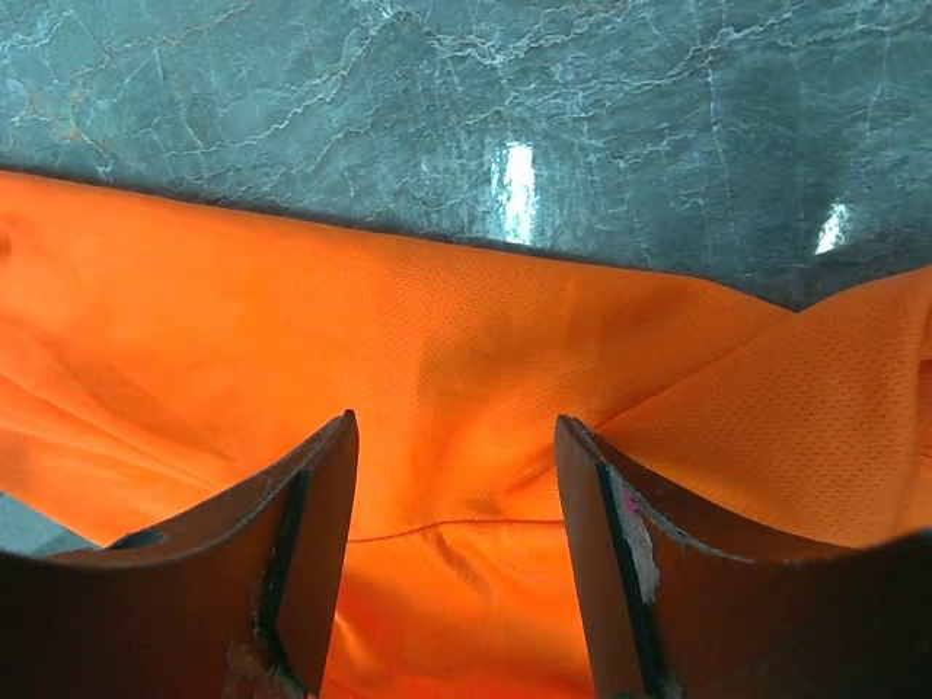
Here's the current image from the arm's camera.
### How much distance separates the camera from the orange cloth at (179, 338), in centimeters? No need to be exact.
23 centimeters.

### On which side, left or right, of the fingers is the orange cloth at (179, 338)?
Left.

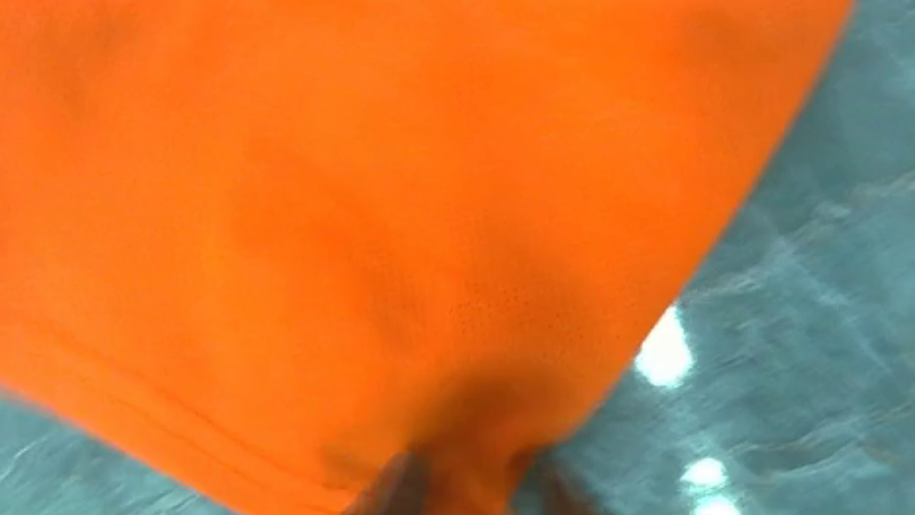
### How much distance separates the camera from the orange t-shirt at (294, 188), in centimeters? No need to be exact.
14 centimeters.

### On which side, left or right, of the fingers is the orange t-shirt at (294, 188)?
Left.

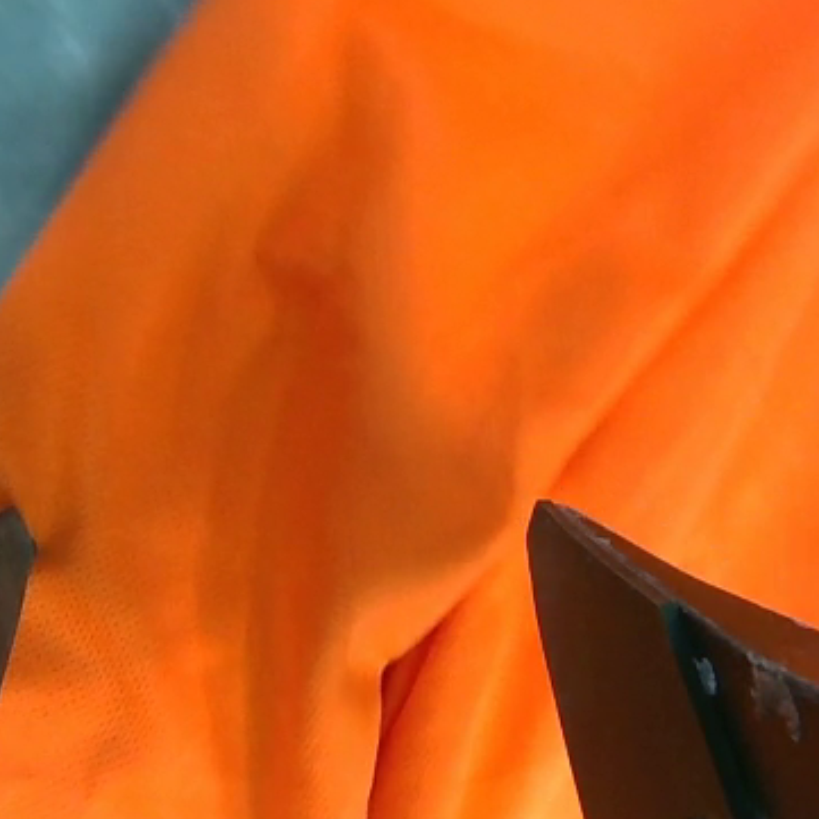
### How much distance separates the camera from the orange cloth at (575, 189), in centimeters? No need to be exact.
16 centimeters.

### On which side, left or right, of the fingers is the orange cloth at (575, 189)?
Right.

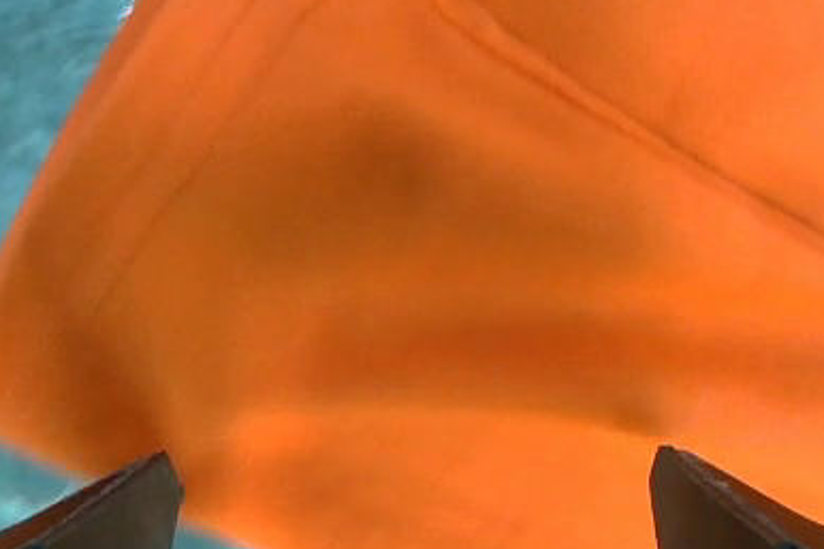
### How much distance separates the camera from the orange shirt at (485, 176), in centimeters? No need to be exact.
15 centimeters.

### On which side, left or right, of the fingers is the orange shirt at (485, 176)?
Right.

